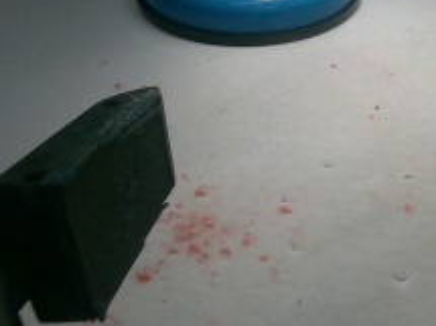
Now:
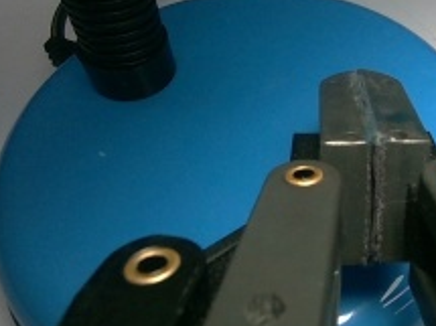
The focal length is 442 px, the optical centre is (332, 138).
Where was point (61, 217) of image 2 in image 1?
out of view
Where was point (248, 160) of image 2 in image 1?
out of view
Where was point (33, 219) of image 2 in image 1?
out of view
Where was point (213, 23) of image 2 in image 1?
out of view
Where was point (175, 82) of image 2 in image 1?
out of view
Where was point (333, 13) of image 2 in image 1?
out of view
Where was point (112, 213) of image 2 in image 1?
out of view
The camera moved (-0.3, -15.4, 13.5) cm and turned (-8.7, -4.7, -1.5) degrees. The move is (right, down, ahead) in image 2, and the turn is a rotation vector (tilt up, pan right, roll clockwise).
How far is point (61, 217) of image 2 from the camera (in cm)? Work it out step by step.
In image 1: out of view, so can't triangulate
Depth by eye ≈ 10.6 cm
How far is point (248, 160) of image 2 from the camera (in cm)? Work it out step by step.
In image 1: out of view, so can't triangulate
Depth by eye ≈ 11.5 cm
